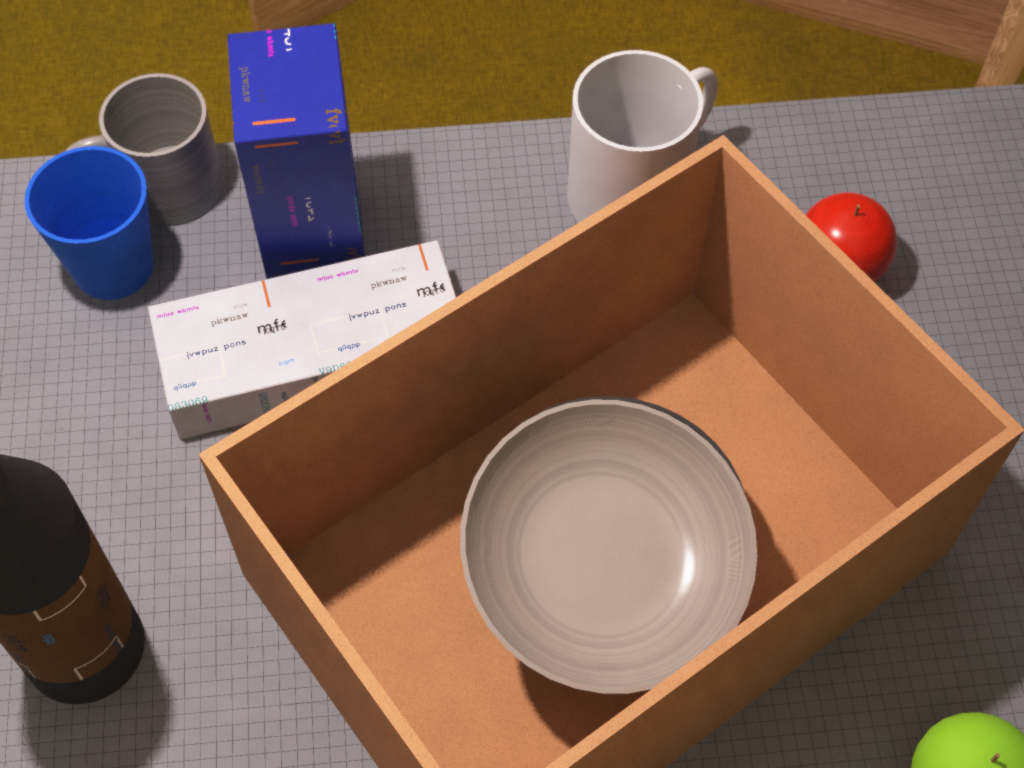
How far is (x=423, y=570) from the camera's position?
3.295 feet

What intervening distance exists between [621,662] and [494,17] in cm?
134.3

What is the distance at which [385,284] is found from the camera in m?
1.07

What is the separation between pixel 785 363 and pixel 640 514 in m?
0.17

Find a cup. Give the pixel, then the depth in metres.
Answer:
[93, 209], 1.110 metres

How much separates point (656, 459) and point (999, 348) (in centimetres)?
30.1

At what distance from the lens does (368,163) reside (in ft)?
3.85

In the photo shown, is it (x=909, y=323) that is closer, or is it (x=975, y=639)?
(x=909, y=323)

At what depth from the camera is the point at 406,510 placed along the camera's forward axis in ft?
3.36

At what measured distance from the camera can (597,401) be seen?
36.88 inches

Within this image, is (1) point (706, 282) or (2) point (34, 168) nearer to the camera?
(1) point (706, 282)

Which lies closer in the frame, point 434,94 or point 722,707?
point 722,707

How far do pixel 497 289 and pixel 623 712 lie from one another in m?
0.27

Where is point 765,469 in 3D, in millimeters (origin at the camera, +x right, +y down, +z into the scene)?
(170, 57, 1042)

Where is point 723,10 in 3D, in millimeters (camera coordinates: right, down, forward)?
(284, -502, 2087)

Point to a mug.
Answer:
(159, 127)

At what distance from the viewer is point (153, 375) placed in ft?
3.54

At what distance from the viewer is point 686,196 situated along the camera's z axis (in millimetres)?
987

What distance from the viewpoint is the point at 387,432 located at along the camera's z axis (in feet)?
3.18
